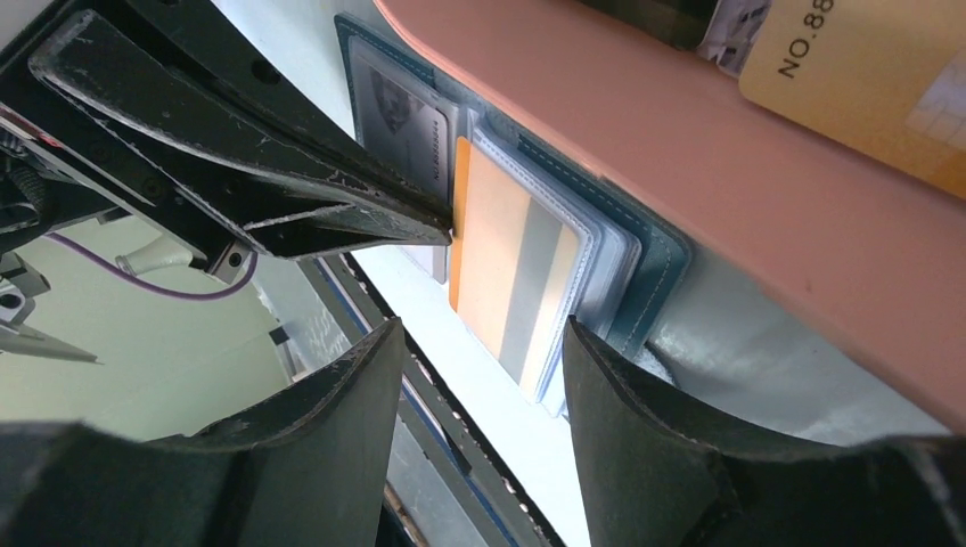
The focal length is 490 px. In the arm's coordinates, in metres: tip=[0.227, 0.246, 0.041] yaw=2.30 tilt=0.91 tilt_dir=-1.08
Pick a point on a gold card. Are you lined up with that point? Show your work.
Gold card: at (876, 68)
Going straight down, the gripper lands at: (529, 301)
Error right in the image: about 0.062 m
Error up in the image: about 0.088 m
Image right, in the arm's axes = (cos(yaw), sin(yaw)) = (cos(2.30), sin(2.30)) = (-0.666, 0.746)
Image up, in the arm's axes = (-sin(yaw), cos(yaw)) = (-0.746, -0.666)
Move = error right * image right + error up * image up = 0.062 * (-0.666, 0.746) + 0.088 * (-0.746, -0.666) = (-0.107, -0.012) m
Goal = tip + move = (0.227, 0.246) + (-0.107, -0.012) = (0.120, 0.234) m
Distance to move = sqrt((-0.107)^2 + (-0.012)^2) = 0.108 m
Lined up (within 0.02 m)? 0.108 >= 0.02, so no
